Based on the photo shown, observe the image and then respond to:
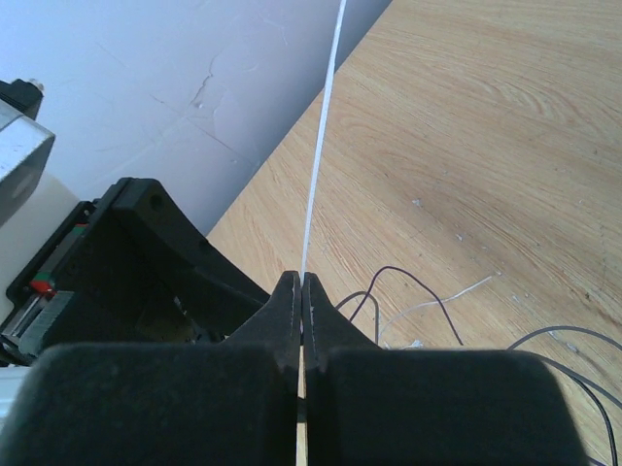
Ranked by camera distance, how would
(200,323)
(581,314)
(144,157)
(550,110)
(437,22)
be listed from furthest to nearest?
(144,157) > (437,22) > (550,110) > (581,314) > (200,323)

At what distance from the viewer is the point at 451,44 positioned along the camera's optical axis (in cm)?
46.9

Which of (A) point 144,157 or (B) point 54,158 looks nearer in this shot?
(B) point 54,158

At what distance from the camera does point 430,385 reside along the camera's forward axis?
31 millimetres

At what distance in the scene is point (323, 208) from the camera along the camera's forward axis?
51.5cm

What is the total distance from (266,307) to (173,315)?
0.375ft

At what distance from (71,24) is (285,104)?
1.054 ft

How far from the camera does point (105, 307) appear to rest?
0.160 m

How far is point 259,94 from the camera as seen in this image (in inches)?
24.98

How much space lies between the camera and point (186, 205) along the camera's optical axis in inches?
27.06

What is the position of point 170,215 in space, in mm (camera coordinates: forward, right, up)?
(176, -66, 9)

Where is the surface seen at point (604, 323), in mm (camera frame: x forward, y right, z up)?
(278, 214, -65)

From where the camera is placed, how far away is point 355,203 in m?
0.481

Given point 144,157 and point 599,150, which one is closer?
point 599,150

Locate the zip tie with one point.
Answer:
[321, 136]

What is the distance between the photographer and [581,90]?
1.139ft

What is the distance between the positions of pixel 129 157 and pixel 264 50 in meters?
0.271

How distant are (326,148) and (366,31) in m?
0.254
